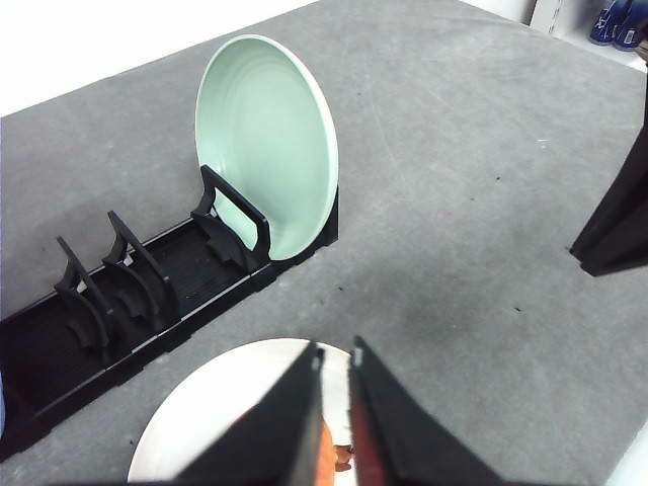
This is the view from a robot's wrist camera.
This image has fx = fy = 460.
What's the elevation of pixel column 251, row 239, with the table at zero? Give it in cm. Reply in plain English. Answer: Relative to the table, the height of pixel column 251, row 239 is 3.0 centimetres.
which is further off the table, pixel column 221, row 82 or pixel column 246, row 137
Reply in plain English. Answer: The one that's higher is pixel column 221, row 82.
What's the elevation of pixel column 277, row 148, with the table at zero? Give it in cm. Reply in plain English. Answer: Relative to the table, the height of pixel column 277, row 148 is 9.6 centimetres.
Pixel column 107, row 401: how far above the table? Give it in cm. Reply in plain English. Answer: Measured up from the table, pixel column 107, row 401 is at 0.0 centimetres.
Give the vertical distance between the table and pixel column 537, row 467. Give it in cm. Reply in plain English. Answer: Relative to the table, the height of pixel column 537, row 467 is 0.0 centimetres.
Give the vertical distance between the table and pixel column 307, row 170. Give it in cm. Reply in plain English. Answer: Measured up from the table, pixel column 307, row 170 is at 10.1 centimetres.
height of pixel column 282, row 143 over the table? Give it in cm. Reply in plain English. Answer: Pixel column 282, row 143 is 10.4 centimetres above the table.
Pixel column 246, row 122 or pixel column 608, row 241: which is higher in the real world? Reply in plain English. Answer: Of pixel column 246, row 122 and pixel column 608, row 241, pixel column 608, row 241 is higher.
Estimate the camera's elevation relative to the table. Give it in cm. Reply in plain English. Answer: The lens's height over the table is 36.7 centimetres.
